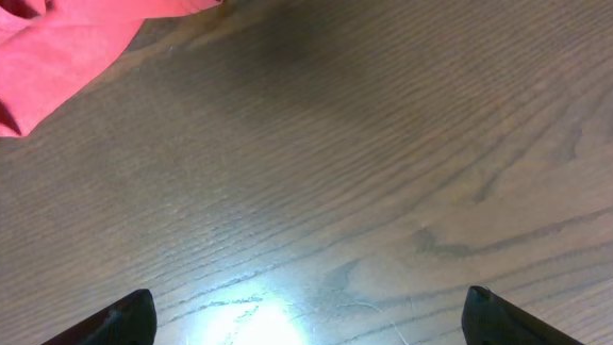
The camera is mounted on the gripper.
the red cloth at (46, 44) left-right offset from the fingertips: 6.9 in to the left
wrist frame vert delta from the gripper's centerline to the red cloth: 2.6 in up
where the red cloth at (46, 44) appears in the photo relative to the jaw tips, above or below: above
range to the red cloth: 8.9 in
